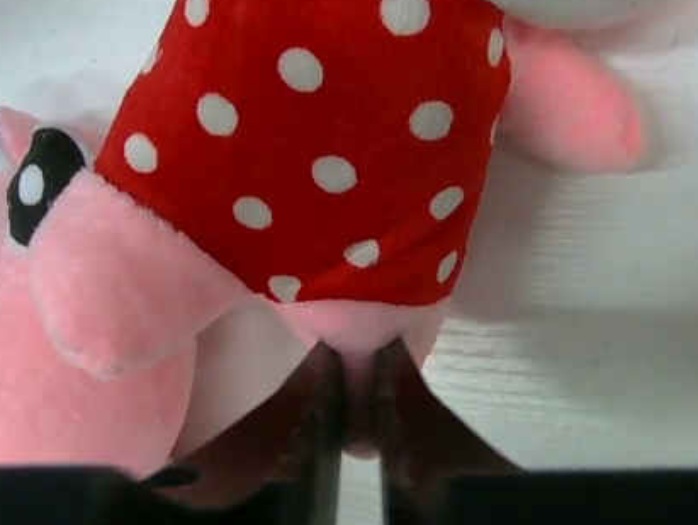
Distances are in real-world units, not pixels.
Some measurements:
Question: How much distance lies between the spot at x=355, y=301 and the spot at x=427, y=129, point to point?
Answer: 39 mm

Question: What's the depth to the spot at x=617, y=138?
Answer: Close to 145 mm.

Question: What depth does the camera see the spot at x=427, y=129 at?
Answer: It's about 119 mm away.

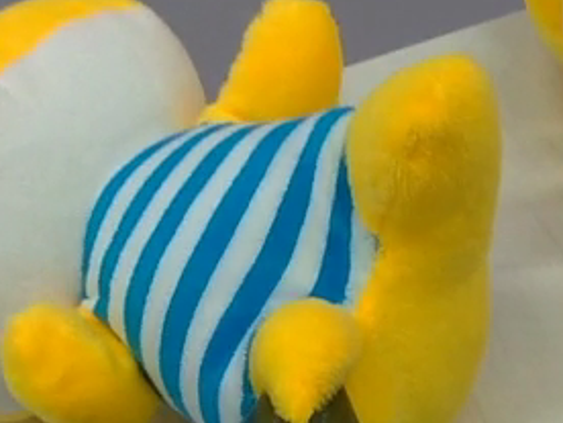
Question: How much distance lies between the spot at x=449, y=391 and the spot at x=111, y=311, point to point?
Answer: 76 mm

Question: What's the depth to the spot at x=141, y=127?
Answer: Close to 204 mm.

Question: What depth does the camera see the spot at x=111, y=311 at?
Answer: It's about 180 mm away.

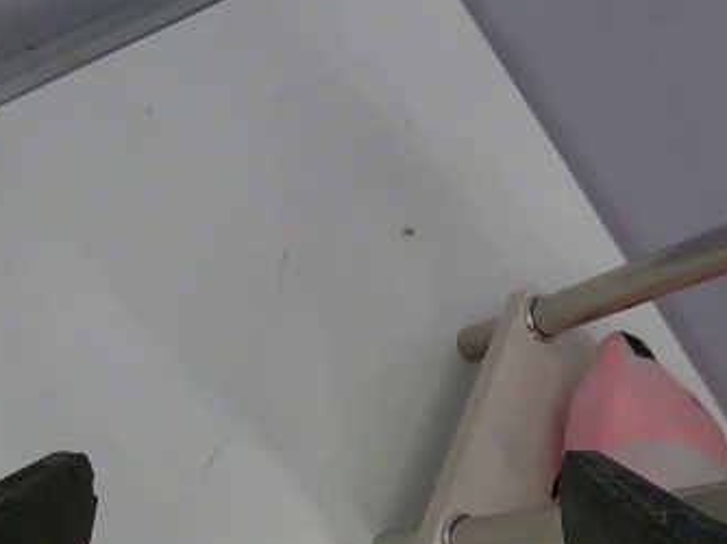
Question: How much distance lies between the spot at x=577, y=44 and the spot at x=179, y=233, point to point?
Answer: 356 mm

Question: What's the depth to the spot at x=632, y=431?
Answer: Close to 436 mm.

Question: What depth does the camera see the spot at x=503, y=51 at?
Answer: It's about 701 mm away.

